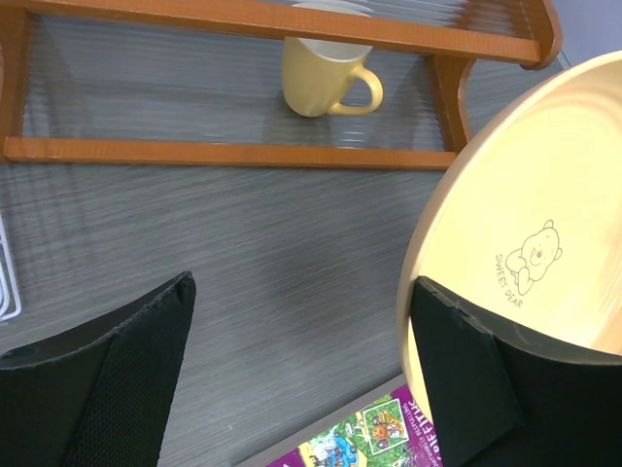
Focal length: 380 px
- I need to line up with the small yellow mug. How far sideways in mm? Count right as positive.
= 14
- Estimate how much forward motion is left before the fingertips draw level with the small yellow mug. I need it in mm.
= 252
